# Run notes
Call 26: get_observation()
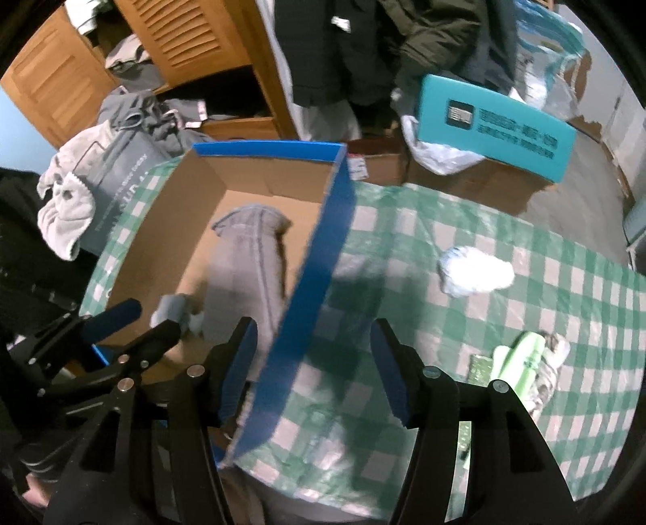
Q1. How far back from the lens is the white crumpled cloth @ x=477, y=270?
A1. Estimated at 218 mm.

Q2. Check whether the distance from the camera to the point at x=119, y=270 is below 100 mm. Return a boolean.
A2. False

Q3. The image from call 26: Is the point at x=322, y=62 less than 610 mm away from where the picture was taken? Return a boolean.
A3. True

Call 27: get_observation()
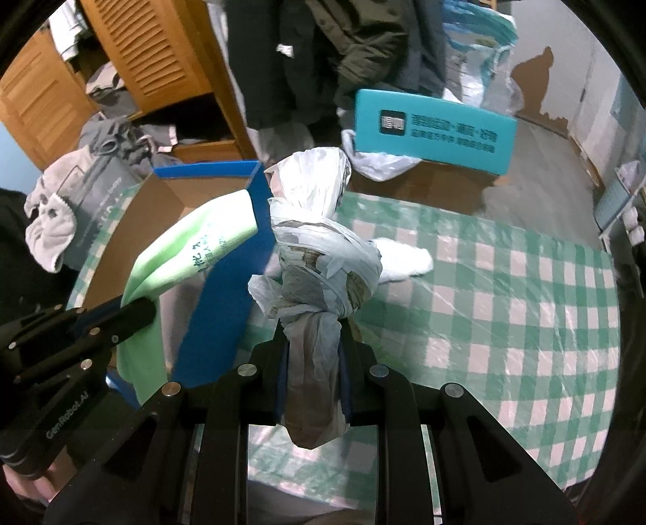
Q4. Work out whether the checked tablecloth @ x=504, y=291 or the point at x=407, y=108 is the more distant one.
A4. The point at x=407, y=108.

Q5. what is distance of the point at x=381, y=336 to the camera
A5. The point at x=381, y=336 sits about 274 mm away.

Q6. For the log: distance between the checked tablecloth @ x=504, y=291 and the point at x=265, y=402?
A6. The distance is about 339 mm.

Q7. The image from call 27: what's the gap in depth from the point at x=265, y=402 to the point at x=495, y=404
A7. Looks like 139 mm.

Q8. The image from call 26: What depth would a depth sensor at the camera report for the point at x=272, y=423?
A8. Estimated at 214 mm.

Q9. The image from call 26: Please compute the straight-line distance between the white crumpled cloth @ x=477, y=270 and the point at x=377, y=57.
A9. Approximately 442 mm.

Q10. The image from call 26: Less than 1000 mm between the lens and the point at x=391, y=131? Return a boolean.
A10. True

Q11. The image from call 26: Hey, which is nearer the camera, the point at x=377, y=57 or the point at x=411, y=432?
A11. Looks like the point at x=411, y=432.

